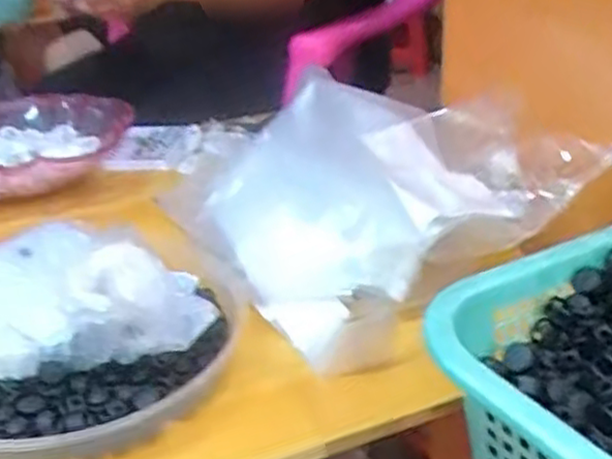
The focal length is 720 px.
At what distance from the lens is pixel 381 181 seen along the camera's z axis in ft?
1.888

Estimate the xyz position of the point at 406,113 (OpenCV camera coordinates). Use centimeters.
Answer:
(8.6, -9.9, 62.3)

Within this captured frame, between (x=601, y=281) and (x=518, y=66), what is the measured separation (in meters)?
0.575

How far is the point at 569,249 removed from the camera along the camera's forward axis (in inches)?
17.27

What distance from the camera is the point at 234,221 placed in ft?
2.143

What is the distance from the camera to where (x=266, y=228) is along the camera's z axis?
63.8 centimetres

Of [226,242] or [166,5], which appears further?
[166,5]

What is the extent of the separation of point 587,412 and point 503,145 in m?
0.280

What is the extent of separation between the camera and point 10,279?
1.599 ft

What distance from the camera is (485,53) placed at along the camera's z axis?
36.41 inches

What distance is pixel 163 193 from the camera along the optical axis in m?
0.727

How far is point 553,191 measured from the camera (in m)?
0.578

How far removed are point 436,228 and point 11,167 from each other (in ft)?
1.328

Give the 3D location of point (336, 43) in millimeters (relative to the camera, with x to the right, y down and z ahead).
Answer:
(44, -270, 1058)

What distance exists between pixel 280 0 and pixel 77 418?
0.891 metres

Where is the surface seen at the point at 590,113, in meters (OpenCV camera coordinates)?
(0.398, -0.163, 1.031)

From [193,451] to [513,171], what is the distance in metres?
0.327

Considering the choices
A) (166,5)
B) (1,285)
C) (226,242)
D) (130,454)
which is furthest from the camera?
(166,5)

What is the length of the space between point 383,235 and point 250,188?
0.169m

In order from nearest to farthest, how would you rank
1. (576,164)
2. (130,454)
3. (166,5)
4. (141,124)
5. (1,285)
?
(130,454) < (1,285) < (576,164) < (141,124) < (166,5)

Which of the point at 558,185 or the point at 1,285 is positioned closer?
the point at 1,285

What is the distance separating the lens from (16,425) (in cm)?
42.7

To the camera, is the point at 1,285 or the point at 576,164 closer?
the point at 1,285
